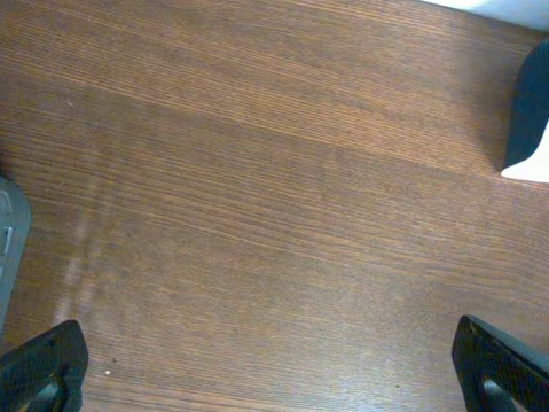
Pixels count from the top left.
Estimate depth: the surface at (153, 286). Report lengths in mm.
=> Somewhere near 329 mm.
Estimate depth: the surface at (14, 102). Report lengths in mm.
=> Somewhere near 324 mm.
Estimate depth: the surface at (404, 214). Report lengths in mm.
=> Somewhere near 343 mm.
